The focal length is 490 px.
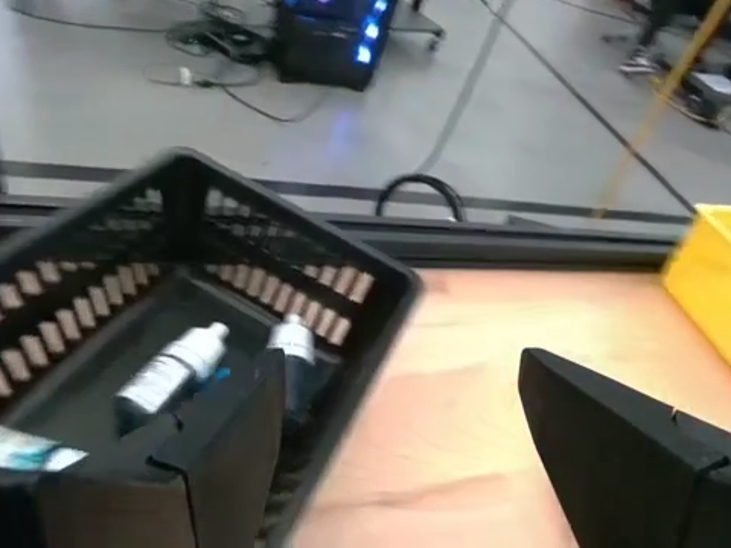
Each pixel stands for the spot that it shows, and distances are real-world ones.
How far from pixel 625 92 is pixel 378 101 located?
2.11 metres

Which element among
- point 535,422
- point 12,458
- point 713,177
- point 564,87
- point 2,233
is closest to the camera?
point 535,422

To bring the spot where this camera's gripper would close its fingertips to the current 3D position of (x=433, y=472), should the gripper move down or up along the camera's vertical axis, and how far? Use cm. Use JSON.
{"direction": "down", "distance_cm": 5.6}

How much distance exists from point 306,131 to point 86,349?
1.85 meters

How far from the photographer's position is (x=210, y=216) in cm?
20.0

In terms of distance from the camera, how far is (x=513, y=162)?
224.4cm

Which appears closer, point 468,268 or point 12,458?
point 12,458

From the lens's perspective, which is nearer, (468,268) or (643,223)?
(468,268)

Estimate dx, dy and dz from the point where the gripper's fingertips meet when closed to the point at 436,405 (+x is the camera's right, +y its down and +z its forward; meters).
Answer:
(0.022, 0.036, 0.100)

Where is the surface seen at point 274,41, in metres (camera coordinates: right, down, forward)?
(-0.402, -1.028, 2.178)

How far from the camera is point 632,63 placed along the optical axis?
12.264 feet

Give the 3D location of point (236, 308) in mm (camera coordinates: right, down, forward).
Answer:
(-55, 15, 210)

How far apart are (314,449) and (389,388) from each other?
3.16 inches

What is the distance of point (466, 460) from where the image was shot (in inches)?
7.71

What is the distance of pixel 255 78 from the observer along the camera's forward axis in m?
2.10

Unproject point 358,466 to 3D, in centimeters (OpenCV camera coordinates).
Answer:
(-0.3, 7.1, 18.0)

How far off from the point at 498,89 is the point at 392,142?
3.580 feet

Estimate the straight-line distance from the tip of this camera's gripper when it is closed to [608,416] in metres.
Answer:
0.04

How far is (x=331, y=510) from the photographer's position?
0.546 feet

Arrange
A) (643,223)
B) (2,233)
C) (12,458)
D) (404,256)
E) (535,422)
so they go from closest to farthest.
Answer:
(535,422), (12,458), (2,233), (404,256), (643,223)

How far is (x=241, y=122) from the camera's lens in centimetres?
183.9

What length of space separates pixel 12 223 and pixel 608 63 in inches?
171.33

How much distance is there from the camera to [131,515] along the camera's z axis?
4.7 cm

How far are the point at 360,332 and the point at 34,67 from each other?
6.753ft

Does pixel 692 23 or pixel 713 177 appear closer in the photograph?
pixel 713 177

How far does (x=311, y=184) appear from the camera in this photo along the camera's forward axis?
1.70m

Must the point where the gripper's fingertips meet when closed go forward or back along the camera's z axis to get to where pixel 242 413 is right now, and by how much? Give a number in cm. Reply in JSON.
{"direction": "back", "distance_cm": 3.3}
